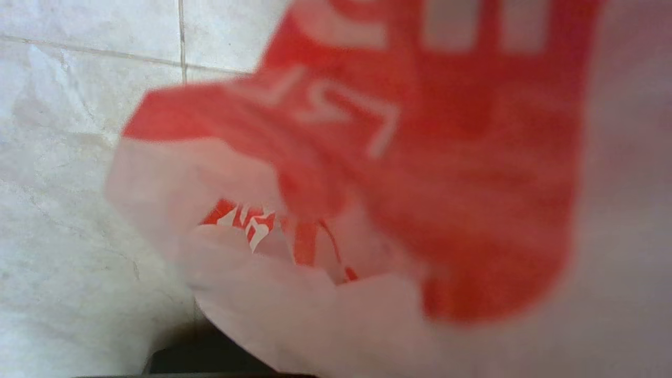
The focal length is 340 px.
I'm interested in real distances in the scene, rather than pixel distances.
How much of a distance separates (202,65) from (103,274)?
0.977ft

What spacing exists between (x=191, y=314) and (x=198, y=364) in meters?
0.074

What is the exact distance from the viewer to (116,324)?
1.565 feet

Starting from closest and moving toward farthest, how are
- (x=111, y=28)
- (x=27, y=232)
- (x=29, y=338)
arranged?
(x=111, y=28), (x=27, y=232), (x=29, y=338)

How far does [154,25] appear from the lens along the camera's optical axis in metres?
0.265

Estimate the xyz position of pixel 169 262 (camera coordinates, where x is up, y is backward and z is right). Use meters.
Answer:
(-0.087, -0.428, -0.210)

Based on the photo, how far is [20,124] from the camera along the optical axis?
11.62 inches

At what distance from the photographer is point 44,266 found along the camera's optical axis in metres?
0.393

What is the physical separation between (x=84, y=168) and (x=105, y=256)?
12.4 cm

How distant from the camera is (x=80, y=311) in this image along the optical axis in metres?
0.449

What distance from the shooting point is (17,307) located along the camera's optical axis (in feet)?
1.401

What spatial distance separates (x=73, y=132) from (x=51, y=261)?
0.595 feet

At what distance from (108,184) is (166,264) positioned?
0.420 ft

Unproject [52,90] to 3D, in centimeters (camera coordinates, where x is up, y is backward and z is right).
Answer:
(8.5, -28.2, -23.5)

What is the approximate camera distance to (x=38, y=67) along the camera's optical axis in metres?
0.270

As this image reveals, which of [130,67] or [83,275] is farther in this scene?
[83,275]

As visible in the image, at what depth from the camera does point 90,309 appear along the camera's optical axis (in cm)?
45.1

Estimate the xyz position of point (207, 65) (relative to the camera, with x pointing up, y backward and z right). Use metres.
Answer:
(0.108, -0.290, -0.110)

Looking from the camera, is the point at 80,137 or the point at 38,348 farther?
the point at 38,348

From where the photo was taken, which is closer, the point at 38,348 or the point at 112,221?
the point at 112,221

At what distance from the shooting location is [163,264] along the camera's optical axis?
421mm

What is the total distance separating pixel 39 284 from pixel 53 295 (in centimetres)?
2.4

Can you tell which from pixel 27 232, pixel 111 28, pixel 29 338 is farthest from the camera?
pixel 29 338
